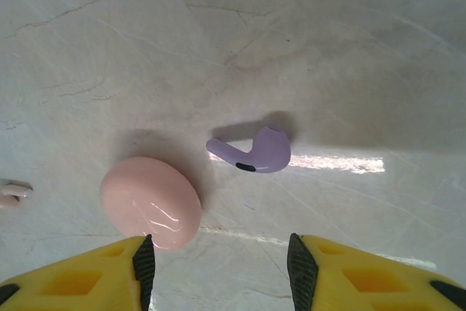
**Question:** Which lies at a smaller distance from the gripper's fingertips, the purple earbud at (269,155) or the pale pink earbud at (5,197)?
**Answer:** The purple earbud.

**Question:** If the pale pink earbud at (5,197) were pushed to the pink disc, would it move closer to the viewer or farther from the viewer?
**Answer:** Closer.

**Question:** Seen in the photo, is the pink disc positioned left or right of the pale pink earbud at (5,197)?
**Answer:** Right.

